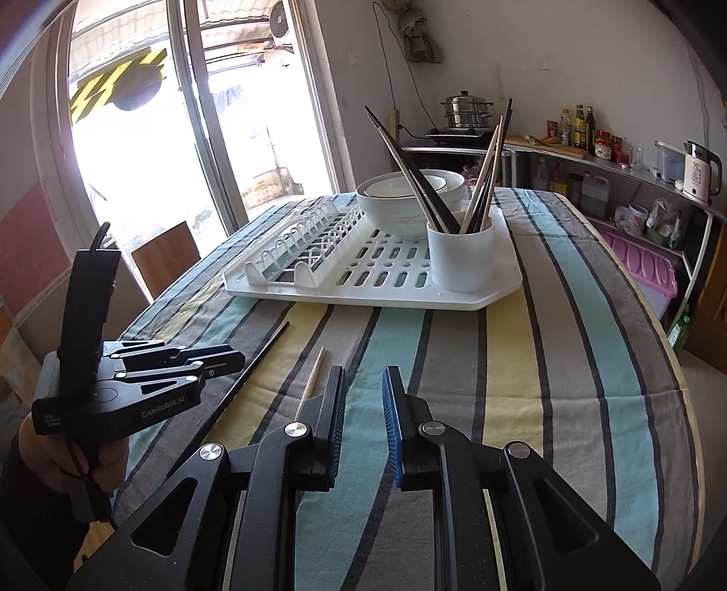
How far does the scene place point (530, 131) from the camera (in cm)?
114.8

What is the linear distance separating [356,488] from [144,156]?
4.528 feet

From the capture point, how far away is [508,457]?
6.2cm

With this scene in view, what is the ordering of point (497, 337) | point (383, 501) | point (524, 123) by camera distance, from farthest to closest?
point (524, 123)
point (497, 337)
point (383, 501)

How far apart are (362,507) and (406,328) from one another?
0.159 m

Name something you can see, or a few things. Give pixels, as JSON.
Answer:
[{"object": "kettle", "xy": [701, 170]}]

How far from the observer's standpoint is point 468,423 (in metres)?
0.169

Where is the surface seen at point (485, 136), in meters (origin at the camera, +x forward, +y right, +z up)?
(1.086, 0.605, 0.824)

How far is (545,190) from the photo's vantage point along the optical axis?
3.885 feet

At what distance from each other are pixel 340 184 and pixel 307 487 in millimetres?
1598

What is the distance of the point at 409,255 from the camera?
352 millimetres

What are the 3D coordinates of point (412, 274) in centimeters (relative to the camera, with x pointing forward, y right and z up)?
(30.6, 5.6, 3.4)

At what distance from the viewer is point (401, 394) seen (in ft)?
0.331

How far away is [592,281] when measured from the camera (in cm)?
24.7

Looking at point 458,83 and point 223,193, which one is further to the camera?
point 458,83

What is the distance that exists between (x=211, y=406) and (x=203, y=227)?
47.61 inches

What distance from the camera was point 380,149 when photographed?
4.693 feet

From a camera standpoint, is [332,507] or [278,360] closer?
[332,507]
